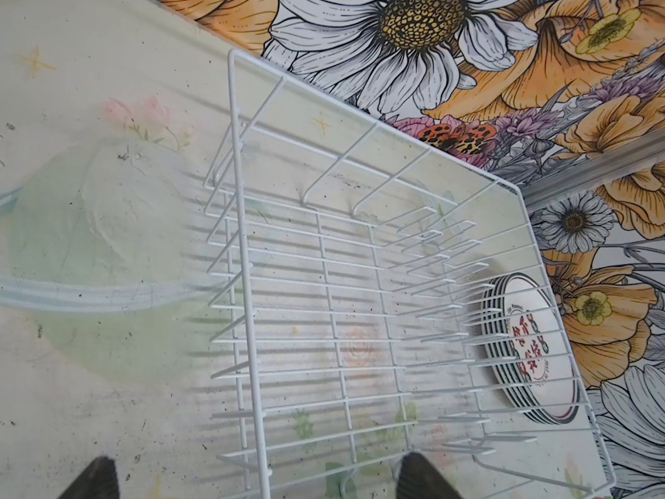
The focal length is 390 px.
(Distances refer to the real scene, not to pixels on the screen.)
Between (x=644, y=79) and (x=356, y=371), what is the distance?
62.3cm

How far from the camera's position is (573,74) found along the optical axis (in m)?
0.652

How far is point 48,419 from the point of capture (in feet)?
0.711

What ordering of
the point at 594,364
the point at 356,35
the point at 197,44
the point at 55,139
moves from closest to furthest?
the point at 55,139 → the point at 197,44 → the point at 356,35 → the point at 594,364

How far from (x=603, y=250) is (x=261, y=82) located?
0.754m

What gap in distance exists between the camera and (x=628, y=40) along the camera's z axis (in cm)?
61.0

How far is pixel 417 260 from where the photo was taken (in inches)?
22.44

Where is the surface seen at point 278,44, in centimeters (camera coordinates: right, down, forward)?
(-7.2, -24.3, 50.1)

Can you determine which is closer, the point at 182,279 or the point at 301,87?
the point at 182,279

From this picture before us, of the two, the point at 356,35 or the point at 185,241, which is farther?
the point at 356,35

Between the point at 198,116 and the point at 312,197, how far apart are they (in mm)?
152

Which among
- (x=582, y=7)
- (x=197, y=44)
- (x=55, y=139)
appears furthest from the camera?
(x=582, y=7)

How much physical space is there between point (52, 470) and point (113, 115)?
0.841 feet

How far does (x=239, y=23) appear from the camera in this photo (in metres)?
0.462

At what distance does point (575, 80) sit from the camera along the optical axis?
66.3 centimetres

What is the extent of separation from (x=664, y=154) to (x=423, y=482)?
95.7 centimetres

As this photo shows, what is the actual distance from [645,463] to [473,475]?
0.469m

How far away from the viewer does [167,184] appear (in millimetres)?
330

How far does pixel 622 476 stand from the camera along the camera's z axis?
0.801 meters

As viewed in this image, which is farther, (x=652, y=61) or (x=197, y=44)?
(x=652, y=61)

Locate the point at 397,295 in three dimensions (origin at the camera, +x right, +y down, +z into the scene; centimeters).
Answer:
(7.5, 5.3, 51.2)

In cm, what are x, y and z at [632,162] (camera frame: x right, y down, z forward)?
(54.8, -15.2, 86.2)

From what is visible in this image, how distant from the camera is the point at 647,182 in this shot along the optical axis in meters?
0.853
